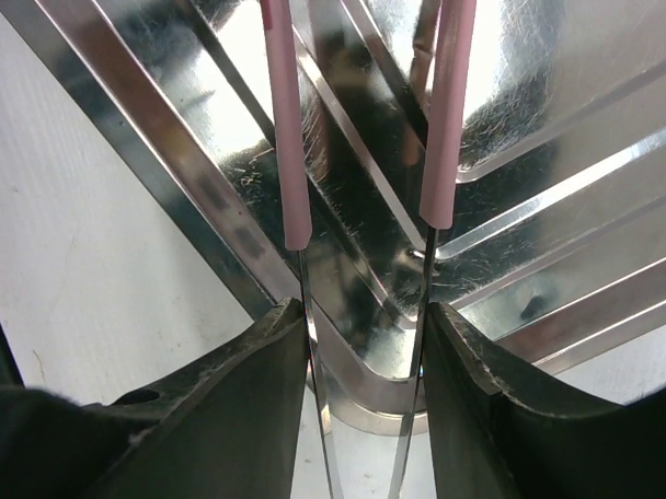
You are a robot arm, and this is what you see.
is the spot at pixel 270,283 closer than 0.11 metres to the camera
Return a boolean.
false
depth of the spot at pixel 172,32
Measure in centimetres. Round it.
15 centimetres
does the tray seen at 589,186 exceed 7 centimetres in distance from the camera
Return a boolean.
true
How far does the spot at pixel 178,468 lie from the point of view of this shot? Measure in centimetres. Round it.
5 centimetres
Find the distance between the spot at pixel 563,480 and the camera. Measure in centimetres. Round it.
5 centimetres
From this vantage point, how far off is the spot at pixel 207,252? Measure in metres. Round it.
0.17 metres
